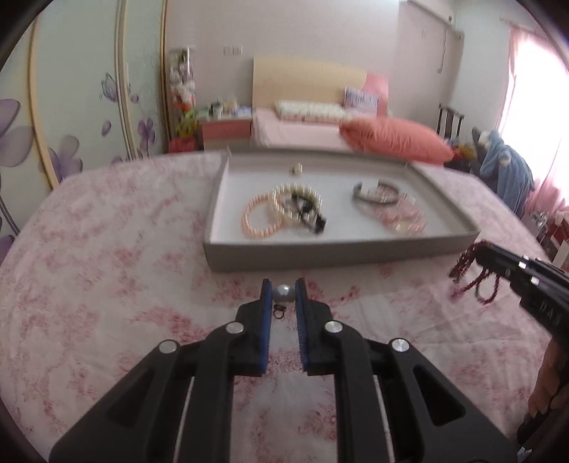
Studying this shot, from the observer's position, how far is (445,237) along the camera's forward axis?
0.613 feet

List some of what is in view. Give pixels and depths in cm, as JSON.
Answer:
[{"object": "pearl pendant", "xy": [283, 294], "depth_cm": 11.7}, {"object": "floral bedsheet", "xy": [107, 267], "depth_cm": 16.7}, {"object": "grey tray", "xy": [341, 249], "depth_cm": 17.6}]

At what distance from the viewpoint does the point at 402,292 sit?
0.578 ft

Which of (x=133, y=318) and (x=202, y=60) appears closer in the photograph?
(x=133, y=318)

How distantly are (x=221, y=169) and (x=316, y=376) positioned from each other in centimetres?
24.7

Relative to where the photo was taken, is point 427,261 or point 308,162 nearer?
point 427,261

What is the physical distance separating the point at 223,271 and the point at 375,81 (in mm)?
2581

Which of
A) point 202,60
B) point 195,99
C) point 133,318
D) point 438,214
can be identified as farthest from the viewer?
point 195,99

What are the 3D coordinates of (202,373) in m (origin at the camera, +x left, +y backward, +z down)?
(0.023, -0.050, 0.041)

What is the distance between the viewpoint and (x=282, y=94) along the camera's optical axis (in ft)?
6.015

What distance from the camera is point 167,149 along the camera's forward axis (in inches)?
75.05

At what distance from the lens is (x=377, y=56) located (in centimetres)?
166.8

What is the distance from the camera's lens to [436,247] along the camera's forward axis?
0.198 meters

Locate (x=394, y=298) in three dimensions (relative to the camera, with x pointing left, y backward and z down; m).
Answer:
(-0.099, -0.172, 0.059)

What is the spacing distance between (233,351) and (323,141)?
4.768 feet

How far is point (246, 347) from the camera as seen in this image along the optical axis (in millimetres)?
68

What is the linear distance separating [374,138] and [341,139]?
1.304 feet

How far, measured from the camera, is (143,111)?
1.260 metres
